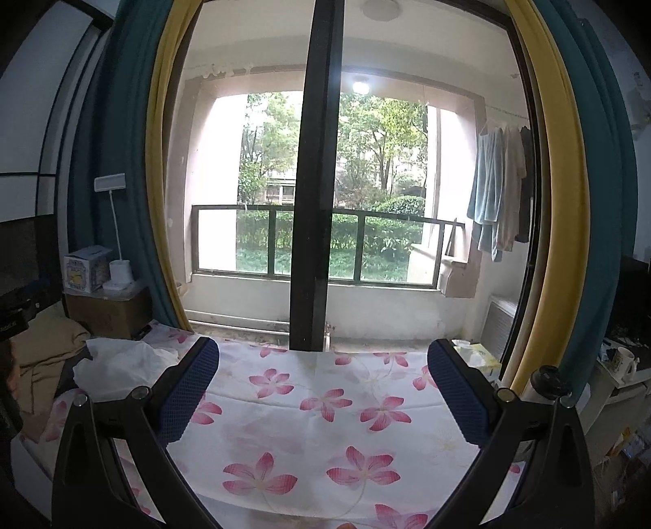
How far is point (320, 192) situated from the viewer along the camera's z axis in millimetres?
625

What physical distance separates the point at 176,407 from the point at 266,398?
0.44 m

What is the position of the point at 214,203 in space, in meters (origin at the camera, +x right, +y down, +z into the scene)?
(-0.977, -0.592, 2.034)

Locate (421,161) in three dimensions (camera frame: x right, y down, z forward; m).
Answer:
(0.841, -0.941, 1.924)

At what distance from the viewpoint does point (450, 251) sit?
211.5 centimetres

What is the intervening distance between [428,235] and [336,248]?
32.73 inches

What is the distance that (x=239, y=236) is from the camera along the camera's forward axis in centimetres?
209.6

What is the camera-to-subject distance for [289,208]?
2.03 m

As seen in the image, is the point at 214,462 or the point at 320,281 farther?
the point at 320,281

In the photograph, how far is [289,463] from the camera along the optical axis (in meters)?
0.30

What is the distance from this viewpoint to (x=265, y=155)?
193.9 cm

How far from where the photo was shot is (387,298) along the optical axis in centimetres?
207.6

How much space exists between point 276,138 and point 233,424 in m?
2.09

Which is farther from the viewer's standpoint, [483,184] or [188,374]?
[483,184]

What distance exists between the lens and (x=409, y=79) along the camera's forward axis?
1.55 m

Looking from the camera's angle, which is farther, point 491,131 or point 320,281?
point 491,131

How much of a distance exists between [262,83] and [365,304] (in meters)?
2.15
